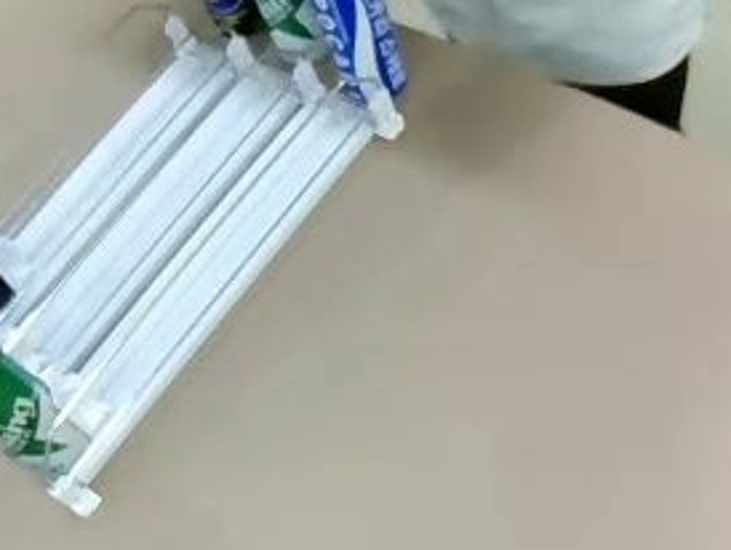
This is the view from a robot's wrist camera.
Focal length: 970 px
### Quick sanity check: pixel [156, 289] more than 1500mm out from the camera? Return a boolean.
False

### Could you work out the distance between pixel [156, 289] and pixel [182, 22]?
Roughly 271mm

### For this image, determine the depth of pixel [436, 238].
Roughly 687mm

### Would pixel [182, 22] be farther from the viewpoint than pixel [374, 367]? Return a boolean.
True

